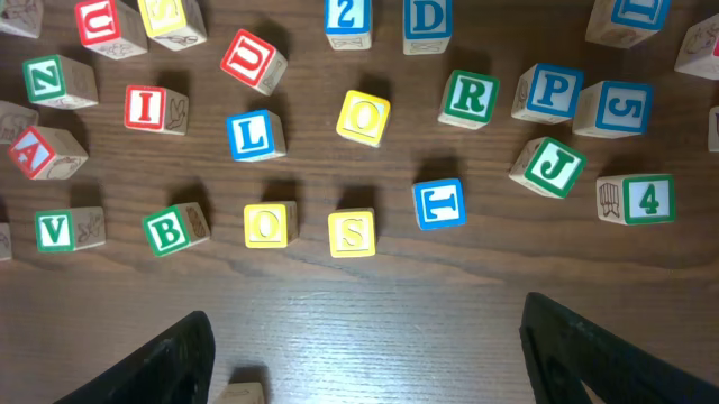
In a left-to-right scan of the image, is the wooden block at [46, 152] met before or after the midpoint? before
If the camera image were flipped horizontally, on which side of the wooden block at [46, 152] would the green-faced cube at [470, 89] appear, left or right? left
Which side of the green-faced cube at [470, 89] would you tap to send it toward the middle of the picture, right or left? right
